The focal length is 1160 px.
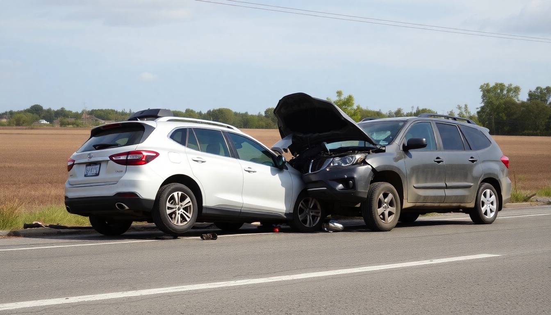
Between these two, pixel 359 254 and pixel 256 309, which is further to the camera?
pixel 359 254

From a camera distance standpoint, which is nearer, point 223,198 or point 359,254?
point 359,254

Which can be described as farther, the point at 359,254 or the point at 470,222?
the point at 470,222

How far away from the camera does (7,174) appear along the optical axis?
64.8 metres

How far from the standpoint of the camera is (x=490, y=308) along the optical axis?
29.1 ft

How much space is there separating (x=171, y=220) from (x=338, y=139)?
523 cm

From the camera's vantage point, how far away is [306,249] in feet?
48.6

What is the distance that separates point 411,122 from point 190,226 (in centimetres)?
575

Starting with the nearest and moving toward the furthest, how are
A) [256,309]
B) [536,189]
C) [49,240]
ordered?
[256,309], [49,240], [536,189]

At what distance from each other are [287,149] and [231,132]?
2.53 m

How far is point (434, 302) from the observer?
9187mm

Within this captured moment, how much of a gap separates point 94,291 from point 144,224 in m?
12.1

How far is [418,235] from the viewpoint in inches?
722

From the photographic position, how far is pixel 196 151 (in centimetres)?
1695

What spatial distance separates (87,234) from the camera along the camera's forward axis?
18937mm

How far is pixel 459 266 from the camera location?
1238cm

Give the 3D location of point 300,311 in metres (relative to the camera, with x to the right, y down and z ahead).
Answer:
(0.18, 1.13, 8.51)

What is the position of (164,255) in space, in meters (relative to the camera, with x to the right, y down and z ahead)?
(-1.31, 1.15, 13.63)

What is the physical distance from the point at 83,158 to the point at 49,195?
2221cm

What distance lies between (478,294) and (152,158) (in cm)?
706

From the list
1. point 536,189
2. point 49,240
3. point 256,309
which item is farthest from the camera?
point 536,189

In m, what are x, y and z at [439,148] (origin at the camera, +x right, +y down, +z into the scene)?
(2.96, -0.16, 20.97)

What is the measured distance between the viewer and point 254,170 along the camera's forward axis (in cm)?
1836
